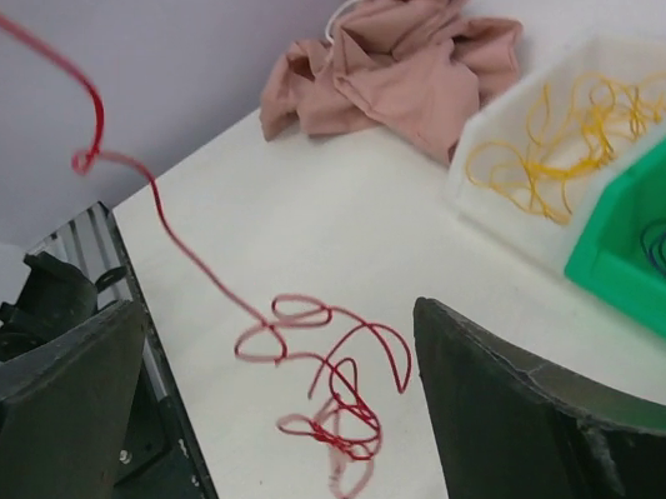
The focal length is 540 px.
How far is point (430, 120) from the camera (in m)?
0.500
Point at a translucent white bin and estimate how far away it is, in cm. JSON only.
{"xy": [627, 58], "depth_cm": 40.9}
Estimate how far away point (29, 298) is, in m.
0.390
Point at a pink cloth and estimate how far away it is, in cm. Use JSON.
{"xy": [417, 64], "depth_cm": 56.8}
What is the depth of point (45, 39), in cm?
61.1
